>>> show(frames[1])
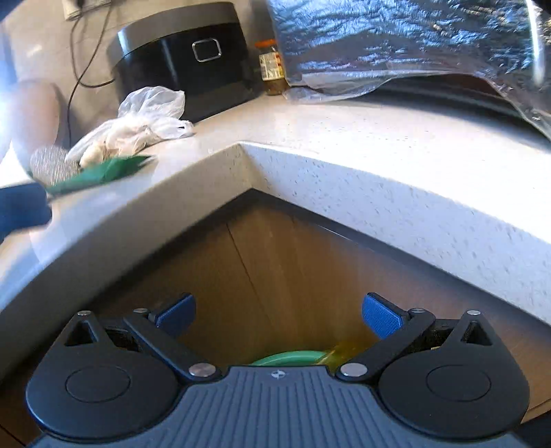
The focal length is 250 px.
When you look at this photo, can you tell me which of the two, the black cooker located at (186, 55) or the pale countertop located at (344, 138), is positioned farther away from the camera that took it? black cooker
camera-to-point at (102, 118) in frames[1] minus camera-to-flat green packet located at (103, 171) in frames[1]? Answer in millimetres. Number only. 295
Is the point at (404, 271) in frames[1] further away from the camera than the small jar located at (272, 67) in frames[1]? No.
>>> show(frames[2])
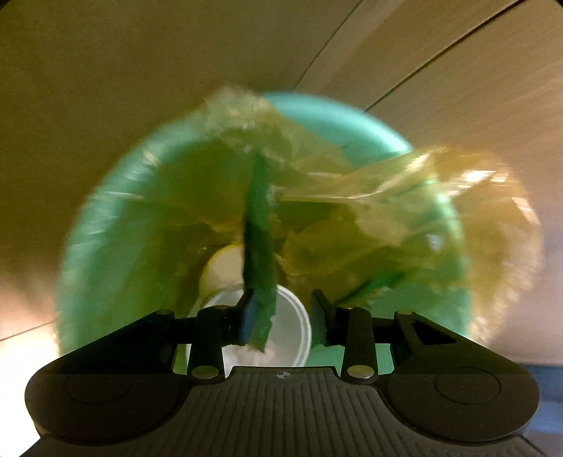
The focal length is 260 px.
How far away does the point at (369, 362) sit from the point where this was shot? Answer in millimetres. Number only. 64
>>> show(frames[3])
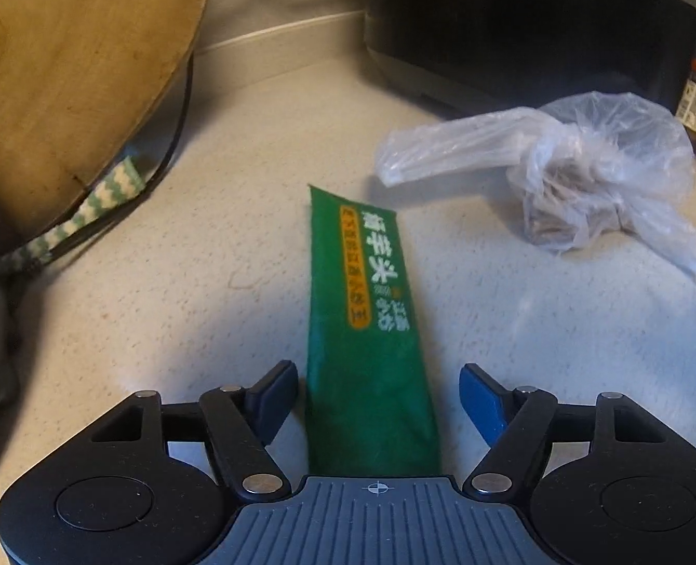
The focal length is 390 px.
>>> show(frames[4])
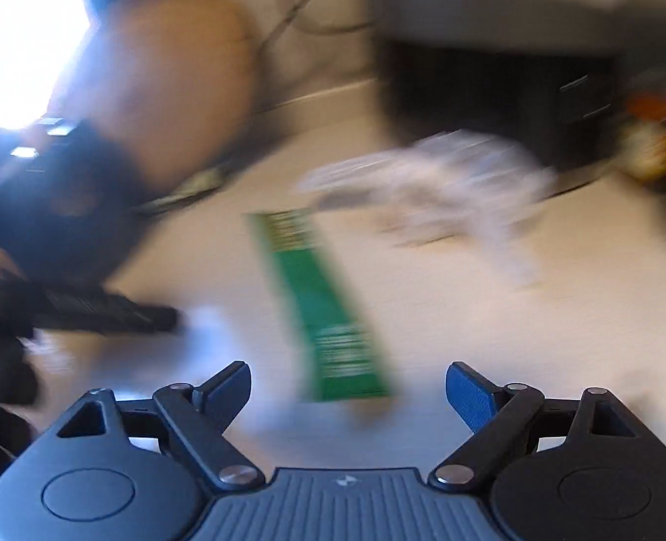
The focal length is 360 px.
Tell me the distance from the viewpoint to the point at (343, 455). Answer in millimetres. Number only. 209
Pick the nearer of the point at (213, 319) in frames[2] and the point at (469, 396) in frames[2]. point at (469, 396) in frames[2]
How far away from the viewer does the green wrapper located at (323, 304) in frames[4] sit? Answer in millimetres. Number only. 308
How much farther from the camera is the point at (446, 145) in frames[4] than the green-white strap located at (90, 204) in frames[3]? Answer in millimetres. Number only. 81
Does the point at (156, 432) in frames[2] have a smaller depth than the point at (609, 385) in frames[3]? Yes.
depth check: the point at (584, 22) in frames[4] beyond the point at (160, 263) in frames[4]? No.
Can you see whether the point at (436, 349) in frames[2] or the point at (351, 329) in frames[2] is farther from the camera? point at (351, 329) in frames[2]
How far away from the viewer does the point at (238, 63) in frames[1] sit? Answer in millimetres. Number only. 396
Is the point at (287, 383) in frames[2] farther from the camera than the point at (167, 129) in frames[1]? No.
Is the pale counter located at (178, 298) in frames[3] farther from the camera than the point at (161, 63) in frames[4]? No.
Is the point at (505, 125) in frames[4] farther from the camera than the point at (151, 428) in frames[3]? Yes.
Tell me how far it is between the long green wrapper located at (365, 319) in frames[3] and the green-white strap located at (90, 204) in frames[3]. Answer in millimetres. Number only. 204
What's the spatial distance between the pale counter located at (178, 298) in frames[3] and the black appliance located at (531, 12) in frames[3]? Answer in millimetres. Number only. 293
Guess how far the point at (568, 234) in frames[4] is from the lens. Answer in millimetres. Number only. 313
